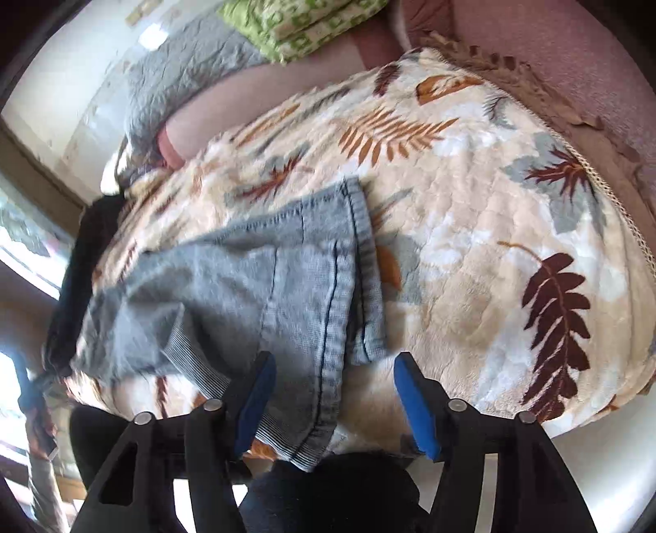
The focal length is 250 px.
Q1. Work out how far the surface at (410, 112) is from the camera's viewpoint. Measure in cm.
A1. 27.5

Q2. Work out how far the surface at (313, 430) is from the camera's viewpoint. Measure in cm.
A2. 12.4

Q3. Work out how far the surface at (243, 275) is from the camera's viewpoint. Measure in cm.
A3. 18.2

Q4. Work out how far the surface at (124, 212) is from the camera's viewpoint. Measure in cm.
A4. 68.3

